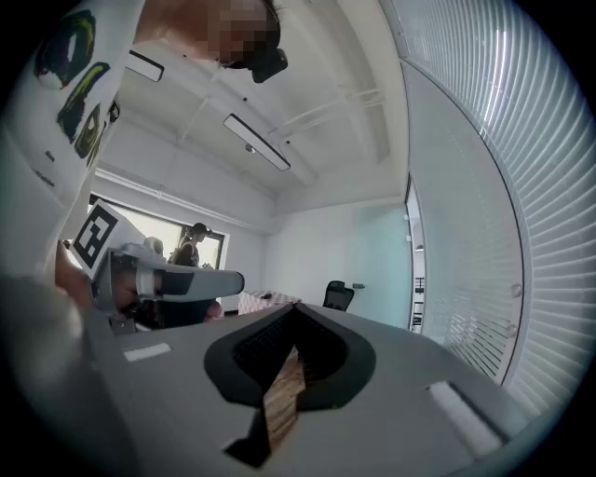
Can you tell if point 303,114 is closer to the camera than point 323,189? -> yes
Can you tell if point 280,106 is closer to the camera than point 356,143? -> yes
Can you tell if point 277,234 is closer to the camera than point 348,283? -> no
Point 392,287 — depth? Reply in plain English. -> Depth: 1.84 m.
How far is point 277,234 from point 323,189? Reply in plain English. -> About 1.55 m apart.
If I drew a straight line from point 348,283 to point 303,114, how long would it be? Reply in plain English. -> ~2.66 m
